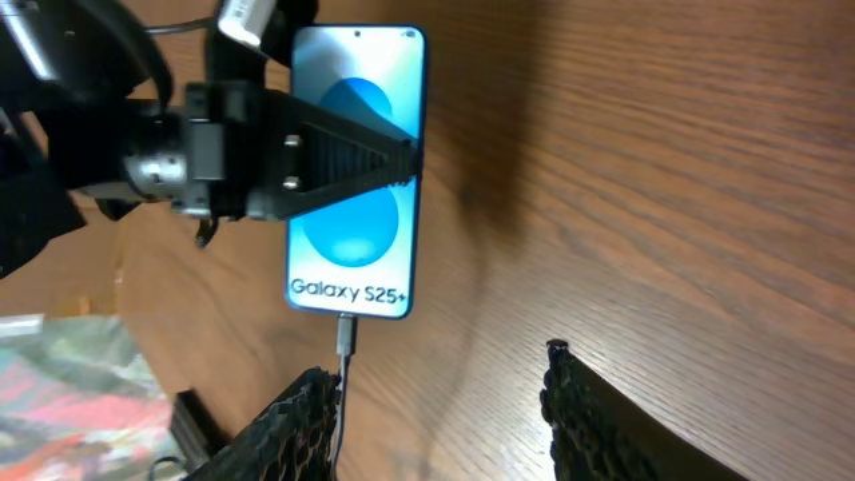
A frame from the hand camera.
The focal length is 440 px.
**I'm the arm. In my wrist camera, how far is the phone at (361, 62) above or below where I'm pointing?
A) 6 centimeters up
B) 6 centimeters down**
A)

**Determine if the end effector, advanced 10 centimeters along its pointing direction, would still be short of the phone at (361, 62).
A) No
B) Yes**
B)

**Camera view: the phone at (361, 62) left or right of the gripper?
A) right
B) left**
B)

